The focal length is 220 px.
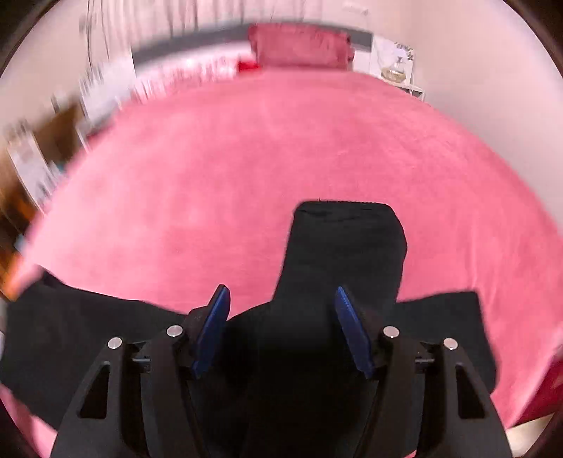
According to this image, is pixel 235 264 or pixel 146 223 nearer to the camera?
pixel 235 264

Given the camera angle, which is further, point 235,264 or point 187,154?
point 187,154

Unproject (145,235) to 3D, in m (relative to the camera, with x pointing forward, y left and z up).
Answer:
(0.243, 0.178, 0.002)

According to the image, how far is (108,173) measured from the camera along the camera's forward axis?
343 mm

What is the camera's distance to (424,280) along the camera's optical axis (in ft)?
0.704

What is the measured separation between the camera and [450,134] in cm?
56.4

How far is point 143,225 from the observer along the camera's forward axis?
0.254 meters

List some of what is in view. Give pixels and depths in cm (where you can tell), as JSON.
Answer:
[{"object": "bed", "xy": [246, 159], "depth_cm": 34.8}, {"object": "pants", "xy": [345, 254]}, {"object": "red pillow", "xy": [299, 46]}]

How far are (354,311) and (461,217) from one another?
34.5 centimetres

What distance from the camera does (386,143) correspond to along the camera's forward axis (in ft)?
1.368

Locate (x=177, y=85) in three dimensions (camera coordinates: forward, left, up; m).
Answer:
(0.915, 0.601, 0.874)

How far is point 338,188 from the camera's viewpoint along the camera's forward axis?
30.5cm

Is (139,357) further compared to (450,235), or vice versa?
(450,235)

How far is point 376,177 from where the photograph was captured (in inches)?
12.92

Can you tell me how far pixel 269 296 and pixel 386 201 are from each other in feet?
0.717

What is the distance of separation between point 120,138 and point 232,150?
429 millimetres

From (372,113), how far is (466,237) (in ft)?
1.592

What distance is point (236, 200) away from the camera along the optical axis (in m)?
0.283
